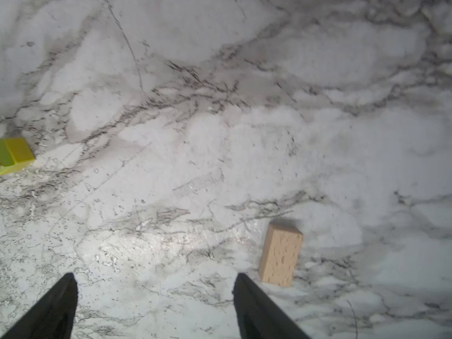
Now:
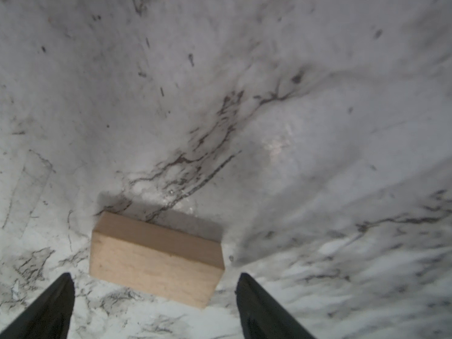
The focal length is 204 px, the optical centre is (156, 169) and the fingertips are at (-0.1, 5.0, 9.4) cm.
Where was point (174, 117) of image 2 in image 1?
[281, 188]
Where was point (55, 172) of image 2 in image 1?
[223, 181]
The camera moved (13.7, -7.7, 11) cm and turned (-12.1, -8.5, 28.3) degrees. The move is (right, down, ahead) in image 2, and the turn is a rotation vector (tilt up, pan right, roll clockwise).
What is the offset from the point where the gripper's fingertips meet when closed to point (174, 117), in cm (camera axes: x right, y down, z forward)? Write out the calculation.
Same point in image 1: (281, 188)
Lens distortion: small
Without the rotation = (281, 188) rotated by (12.1, 8.5, -28.3) degrees = (314, 67)
Disparity in x = 314 - 174 = 140 px
Pixels from centre = 314 - 156 = 158 px
Depth = (focal length * move right - pixels from centre * move ahead) / disparity = (204 * 13.7 - 158 * 11) / 140 = (2794.8 - 1738) / 140 = 1056.8 / 140 = 7.5 cm
Right of the camera = (x - centre x) * depth / focal length = (174 - 156) * 7.5 / 204 = 0.7 cm
Down from the camera = (y - centre y) * depth / focal length = (117 - 169) * 7.5 / 204 = -1.9 cm
From the fingertips = (right, down, depth) - fingertips = (0.7, -1.9, 7.5) - (-0.1, 5.0, 9.4) = (0.8, -6.9, -1.9) cm
Between the fingers? no
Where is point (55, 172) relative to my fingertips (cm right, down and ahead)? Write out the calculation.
Same point in image 1: (223, 181)
Lens distortion: small
Without the rotation = (223, 181) rotated by (12.1, 8.5, -28.3) degrees = (246, 94)
Disparity in x = 246 - 55 = 191 px
Pixels from centre = 246 - 156 = 90 px
Depth = (focal length * move right - pixels from centre * move ahead) / disparity = (204 * 13.7 - 90 * 11) / 191 = (2794.8 - 990) / 191 = 1804.8 / 191 = 9.4 cm
Right of the camera = (x - centre x) * depth / focal length = (55 - 156) * 9.4 / 204 = -4.7 cm
Down from the camera = (y - centre y) * depth / focal length = (172 - 169) * 9.4 / 204 = 0.1 cm
From the fingertips = (right, down, depth) - fingertips = (-4.7, 0.1, 9.4) - (-0.1, 5.0, 9.4) = (-4.6, -4.9, 0.0) cm
Between the fingers? no
